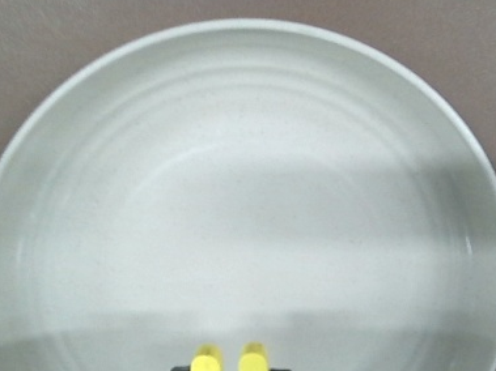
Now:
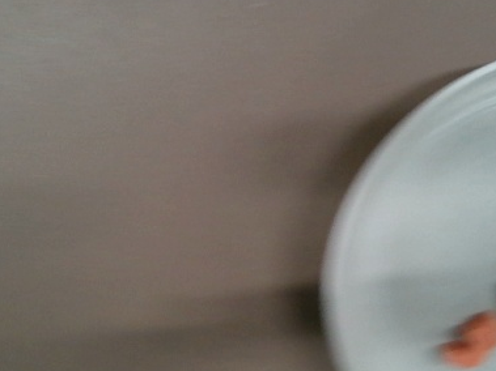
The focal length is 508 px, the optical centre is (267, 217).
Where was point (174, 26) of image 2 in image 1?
out of view
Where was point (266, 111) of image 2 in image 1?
out of view
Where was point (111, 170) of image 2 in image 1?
out of view
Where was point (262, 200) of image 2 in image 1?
out of view
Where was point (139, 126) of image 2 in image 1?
out of view
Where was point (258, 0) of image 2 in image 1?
out of view
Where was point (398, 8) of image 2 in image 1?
out of view
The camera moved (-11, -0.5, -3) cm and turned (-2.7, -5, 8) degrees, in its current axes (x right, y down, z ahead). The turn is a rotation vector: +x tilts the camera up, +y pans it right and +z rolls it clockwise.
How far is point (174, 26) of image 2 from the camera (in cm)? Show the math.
Match in image 1: out of view, so can't triangulate
Depth ≈ 21.4 cm
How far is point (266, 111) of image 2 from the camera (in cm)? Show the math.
Match in image 1: out of view, so can't triangulate
Depth ≈ 22.3 cm
